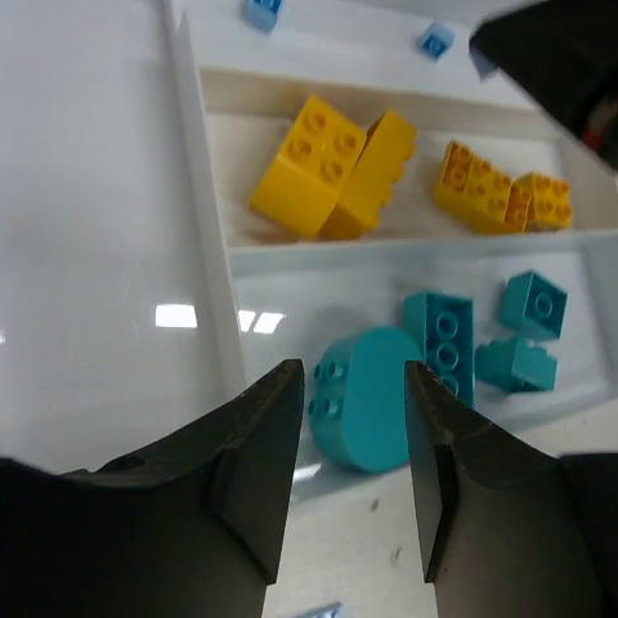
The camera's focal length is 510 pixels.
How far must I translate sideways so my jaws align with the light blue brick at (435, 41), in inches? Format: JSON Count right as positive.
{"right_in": 1.6}
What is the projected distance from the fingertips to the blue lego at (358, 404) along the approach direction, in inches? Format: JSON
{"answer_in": 0.9}
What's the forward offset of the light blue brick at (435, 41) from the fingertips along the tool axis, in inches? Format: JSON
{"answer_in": 9.4}
